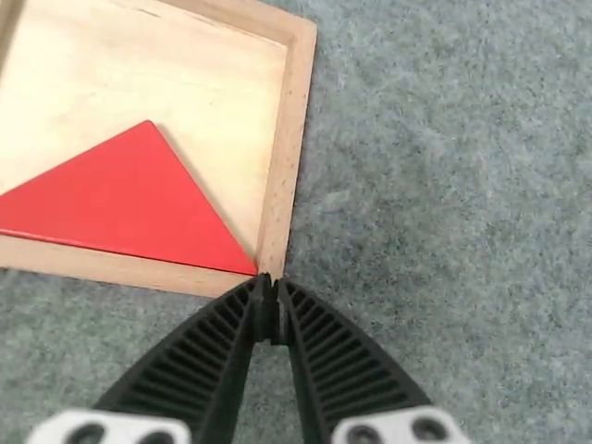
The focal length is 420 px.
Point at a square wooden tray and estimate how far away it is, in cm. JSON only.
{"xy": [290, 139], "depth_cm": 17.7}
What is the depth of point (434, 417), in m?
0.076
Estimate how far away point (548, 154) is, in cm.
22.9
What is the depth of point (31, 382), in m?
0.132
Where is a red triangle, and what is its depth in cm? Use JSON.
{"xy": [129, 198], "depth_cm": 14.5}
